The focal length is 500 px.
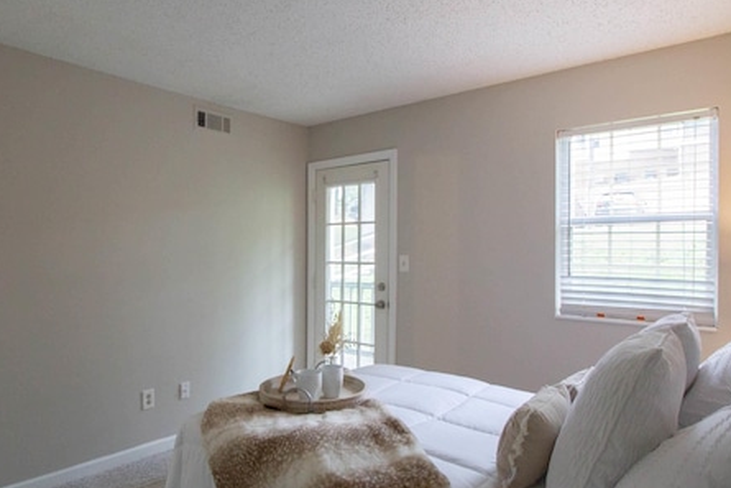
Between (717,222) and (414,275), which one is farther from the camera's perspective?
(414,275)

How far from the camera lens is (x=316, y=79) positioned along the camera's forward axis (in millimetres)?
3279

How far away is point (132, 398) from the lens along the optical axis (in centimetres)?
308

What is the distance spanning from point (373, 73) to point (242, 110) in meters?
1.21

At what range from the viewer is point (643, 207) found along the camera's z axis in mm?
3016

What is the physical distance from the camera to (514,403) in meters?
2.14

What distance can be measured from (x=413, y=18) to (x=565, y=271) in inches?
69.6

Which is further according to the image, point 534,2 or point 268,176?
point 268,176

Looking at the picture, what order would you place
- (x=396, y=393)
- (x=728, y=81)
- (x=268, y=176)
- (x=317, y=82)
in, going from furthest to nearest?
(x=268, y=176) → (x=317, y=82) → (x=728, y=81) → (x=396, y=393)

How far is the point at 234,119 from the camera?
3.81 meters

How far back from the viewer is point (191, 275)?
345cm

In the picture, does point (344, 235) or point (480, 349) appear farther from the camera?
point (344, 235)

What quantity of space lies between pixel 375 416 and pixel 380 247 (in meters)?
2.38

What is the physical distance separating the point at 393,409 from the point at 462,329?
1633mm

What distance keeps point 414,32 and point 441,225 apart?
143 centimetres

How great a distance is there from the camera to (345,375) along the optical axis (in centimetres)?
229

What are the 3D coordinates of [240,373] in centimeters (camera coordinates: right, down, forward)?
(-98, 101, 380)

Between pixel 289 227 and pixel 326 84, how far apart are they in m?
1.33

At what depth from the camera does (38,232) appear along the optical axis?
2.68 metres

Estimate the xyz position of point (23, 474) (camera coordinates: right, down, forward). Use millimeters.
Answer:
(-1892, 1274, 2567)

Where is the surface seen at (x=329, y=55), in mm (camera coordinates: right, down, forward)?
(-215, -1073, 2892)

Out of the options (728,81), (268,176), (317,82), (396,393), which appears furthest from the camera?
(268,176)

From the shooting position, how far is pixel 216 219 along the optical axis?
11.9 ft
